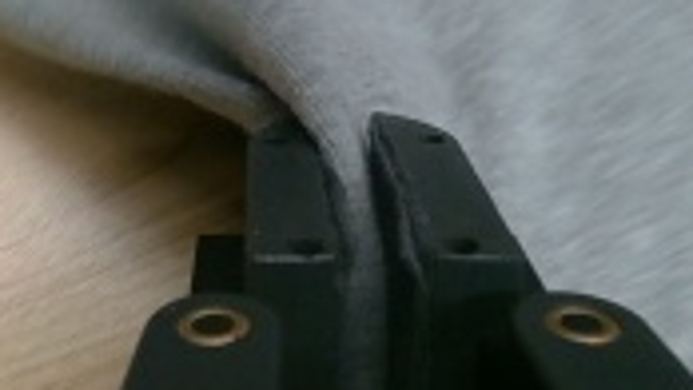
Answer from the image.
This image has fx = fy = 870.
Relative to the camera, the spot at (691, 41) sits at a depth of 7 in.
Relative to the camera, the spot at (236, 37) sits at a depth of 4 in.
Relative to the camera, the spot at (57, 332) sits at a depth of 5 in.
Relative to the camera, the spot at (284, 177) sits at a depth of 4 in.
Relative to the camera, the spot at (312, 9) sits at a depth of 4 in.
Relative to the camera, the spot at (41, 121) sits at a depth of 5 in.
